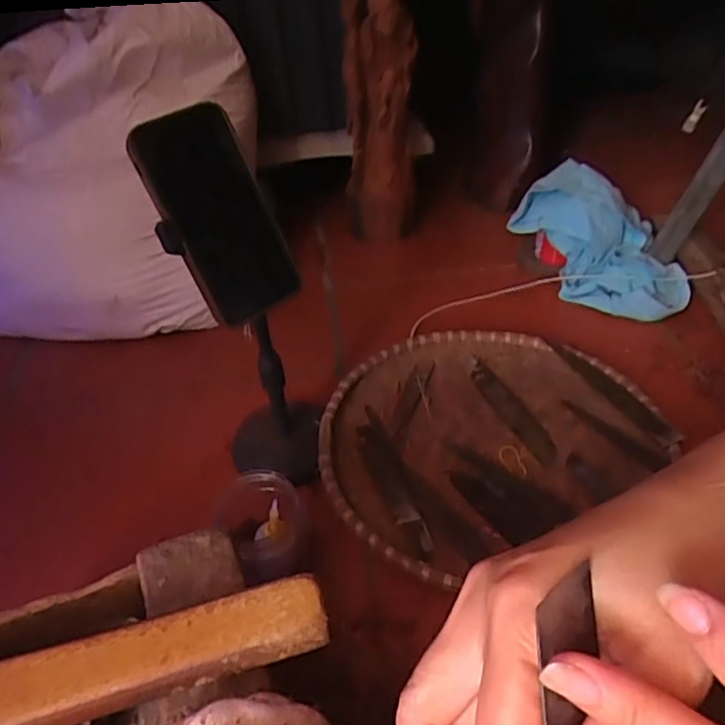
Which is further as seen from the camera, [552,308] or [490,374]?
[552,308]

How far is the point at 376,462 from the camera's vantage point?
0.613m

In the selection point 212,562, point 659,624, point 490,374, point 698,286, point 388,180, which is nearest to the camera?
point 659,624

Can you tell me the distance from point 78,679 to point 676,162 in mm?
1048

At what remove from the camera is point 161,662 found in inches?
12.69

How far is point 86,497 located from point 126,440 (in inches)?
3.17

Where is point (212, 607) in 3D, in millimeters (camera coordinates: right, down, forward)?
(-82, 134, 338)

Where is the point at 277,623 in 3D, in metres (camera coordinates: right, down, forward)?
(-0.045, 0.138, 0.327)

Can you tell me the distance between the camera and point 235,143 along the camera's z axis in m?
0.486

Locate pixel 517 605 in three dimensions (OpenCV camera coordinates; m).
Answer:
(0.047, 0.073, 0.186)

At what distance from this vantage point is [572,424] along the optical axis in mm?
653

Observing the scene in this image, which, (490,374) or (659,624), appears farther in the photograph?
(490,374)

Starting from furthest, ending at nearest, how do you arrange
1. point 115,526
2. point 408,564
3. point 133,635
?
point 115,526, point 408,564, point 133,635

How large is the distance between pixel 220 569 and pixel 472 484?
27.6cm

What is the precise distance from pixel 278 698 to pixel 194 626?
5.8 centimetres

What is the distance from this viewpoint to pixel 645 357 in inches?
28.33

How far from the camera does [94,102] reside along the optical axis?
0.800 m

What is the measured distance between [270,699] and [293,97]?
914 millimetres

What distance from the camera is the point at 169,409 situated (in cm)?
74.6

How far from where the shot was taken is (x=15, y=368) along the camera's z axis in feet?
2.667

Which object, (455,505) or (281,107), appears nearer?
(455,505)

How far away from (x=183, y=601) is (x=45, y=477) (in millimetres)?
381

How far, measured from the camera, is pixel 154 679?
12.56 inches
